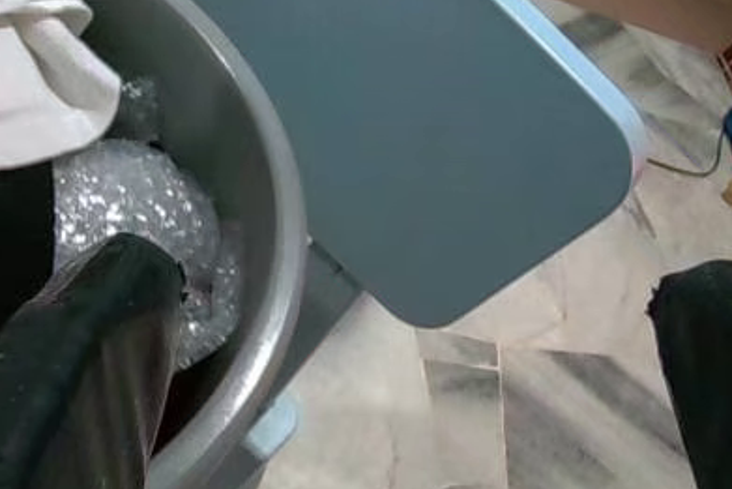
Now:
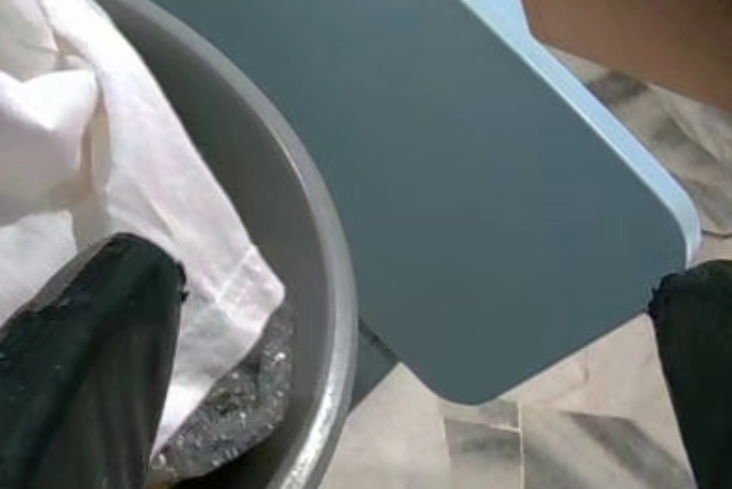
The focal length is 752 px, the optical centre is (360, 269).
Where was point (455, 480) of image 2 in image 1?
[436, 419]
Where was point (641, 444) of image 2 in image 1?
[619, 380]
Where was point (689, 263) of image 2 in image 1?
[636, 177]
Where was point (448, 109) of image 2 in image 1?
[398, 33]
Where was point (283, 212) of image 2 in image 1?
[233, 137]
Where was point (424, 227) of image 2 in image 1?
[380, 155]
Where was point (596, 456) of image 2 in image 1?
[574, 391]
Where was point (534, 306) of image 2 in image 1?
[490, 228]
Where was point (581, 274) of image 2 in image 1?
[533, 194]
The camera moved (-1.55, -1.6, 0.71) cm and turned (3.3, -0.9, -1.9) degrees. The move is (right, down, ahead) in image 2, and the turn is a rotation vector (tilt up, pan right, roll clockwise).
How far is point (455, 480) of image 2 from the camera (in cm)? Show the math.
In image 1: (436, 419)
Lens distortion: small
Without the rotation = (436, 419) rotated by (-3.3, 0.9, 1.9) degrees = (443, 468)
Shift in x = 443 - 455 = -12 px
Pixels from centre = 443 - 360 = 83 px
Depth = (focal length · move right - pixels from centre · move ahead) / shift = (752 · (-1.55) - 83 · 0.71) / (-12) = (-1165.6 - 58.93) / (-12) = -1224.53 / (-12) = 102.0 cm
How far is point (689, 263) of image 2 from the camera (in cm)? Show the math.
In image 1: (636, 177)
Lens distortion: small
Without the rotation = (636, 177) rotated by (-3.3, 0.9, 1.9) degrees = (650, 230)
Shift in x = 650 - 689 = -39 px
Pixels from centre = 650 - 360 = 290 px
Depth = (focal length · move right - pixels from centre · move ahead) / shift = (752 · (-1.55) - 290 · 0.71) / (-39) = (-1165.6 - 205.9) / (-39) = -1371.5 / (-39) = 35.2 cm
